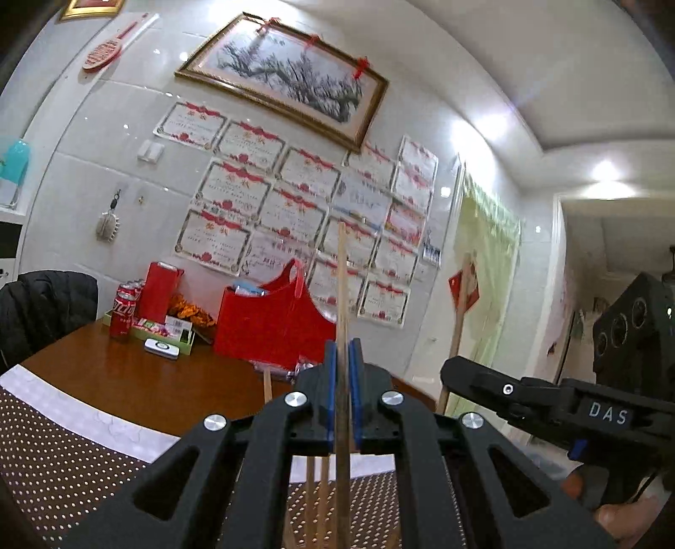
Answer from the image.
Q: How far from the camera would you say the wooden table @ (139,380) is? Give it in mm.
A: Close to 369 mm.
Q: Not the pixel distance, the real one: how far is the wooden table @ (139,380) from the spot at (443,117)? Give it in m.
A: Straight line: 1.937 m.
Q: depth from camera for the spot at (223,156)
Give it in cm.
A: It's roughly 85.2 cm from the lens.
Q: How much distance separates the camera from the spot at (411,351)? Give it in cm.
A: I'd say 134.6 cm.
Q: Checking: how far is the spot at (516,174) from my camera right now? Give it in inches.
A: Close to 69.8 in.
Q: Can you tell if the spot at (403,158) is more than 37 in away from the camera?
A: Yep.
